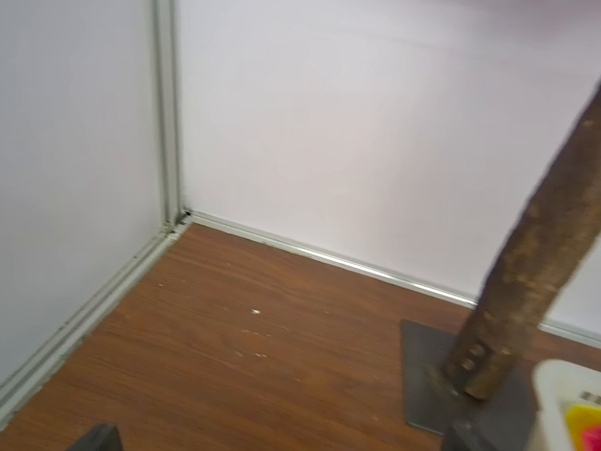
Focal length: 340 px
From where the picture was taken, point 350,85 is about 449 mm away.
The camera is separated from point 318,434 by 324 mm.
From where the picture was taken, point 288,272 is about 499 mm away.
